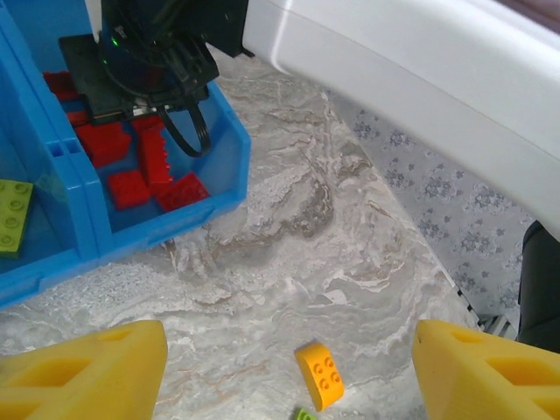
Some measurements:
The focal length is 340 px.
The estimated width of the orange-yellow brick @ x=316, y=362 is 36 mm.
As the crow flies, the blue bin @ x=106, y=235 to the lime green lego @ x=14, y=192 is 99 mm.
